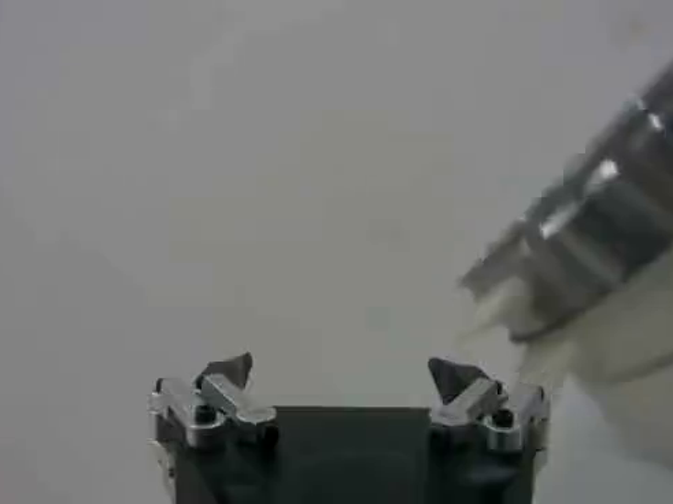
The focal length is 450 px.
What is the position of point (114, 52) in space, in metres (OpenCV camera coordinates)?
(-0.361, -0.324, 0.716)

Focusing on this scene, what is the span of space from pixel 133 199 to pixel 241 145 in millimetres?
182

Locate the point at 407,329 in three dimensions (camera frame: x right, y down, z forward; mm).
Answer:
(102, 111, 656)

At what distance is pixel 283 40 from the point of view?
74.8 centimetres

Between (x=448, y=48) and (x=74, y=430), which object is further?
(x=448, y=48)

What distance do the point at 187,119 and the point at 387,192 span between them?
0.33 m

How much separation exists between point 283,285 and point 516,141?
432 millimetres

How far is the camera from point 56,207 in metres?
0.66

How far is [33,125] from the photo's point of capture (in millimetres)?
681

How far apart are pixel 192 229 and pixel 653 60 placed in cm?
79.4

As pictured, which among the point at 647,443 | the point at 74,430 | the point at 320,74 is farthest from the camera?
the point at 320,74

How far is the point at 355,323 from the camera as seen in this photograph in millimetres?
654

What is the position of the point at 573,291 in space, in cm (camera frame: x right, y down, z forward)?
(17.0, 2.8, 32.9)

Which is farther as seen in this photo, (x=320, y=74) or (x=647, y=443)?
(x=320, y=74)

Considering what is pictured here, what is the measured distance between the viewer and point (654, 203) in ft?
0.95

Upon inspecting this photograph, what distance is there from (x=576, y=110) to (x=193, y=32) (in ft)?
2.09

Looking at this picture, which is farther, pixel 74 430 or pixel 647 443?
pixel 74 430

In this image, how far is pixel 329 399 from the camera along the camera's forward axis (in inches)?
24.81

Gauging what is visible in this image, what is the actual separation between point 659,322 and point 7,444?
0.77 meters

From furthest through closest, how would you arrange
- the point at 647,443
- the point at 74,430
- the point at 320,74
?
the point at 320,74, the point at 74,430, the point at 647,443

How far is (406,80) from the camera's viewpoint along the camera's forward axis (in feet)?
2.44

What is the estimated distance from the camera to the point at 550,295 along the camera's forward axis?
0.34 m

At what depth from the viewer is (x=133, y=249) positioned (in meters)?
0.65
